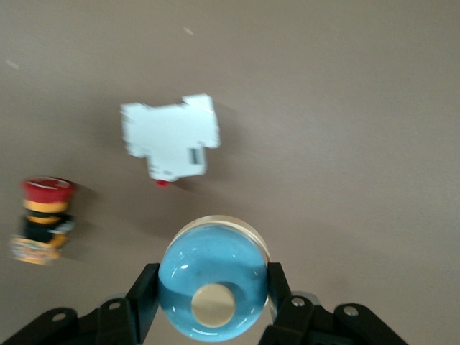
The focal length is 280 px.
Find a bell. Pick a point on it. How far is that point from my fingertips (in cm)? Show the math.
Where the fingertips would meet: at (213, 274), depth ~ 16.4 cm
Bell: at (213, 288), depth ~ 12.6 cm
Forward = object depth - fingertip depth = 12.6 - 16.4 = -3.8 cm
Right of the fingertips ~ 0.2 cm
Down from the fingertips ~ -0.8 cm
Straight-line distance = sqrt(forward**2 + right**2 + down**2) = sqrt((-3.8)**2 + 0.2**2 + (-0.8)**2) = 3.9 cm
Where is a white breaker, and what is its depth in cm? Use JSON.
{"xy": [171, 136], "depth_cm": 23.8}
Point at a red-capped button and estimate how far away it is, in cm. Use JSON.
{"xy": [43, 218], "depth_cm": 25.2}
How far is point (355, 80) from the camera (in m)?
0.27
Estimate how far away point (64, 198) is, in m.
0.26
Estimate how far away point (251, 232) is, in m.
0.15
